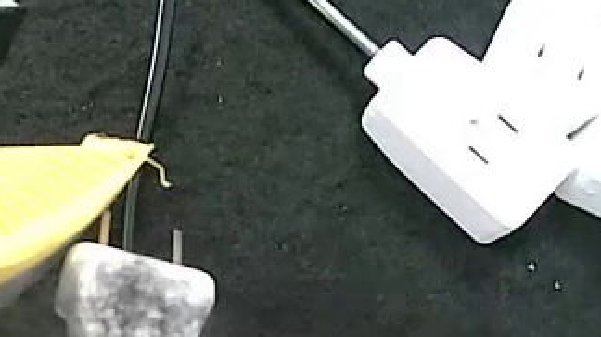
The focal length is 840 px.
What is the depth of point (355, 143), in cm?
22.9
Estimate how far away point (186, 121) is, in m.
0.225
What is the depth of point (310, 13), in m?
0.234
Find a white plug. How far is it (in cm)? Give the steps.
Location: (440, 113)
Edges: (376, 54), (539, 206)
Span in the image = √((539 - 376)² + (206 - 54)²) = 223 px
Actual span ≈ 5.7 cm
Distance = focal length × actual span / span in the image = 840 × 5.7 / 223 = 21.5 cm
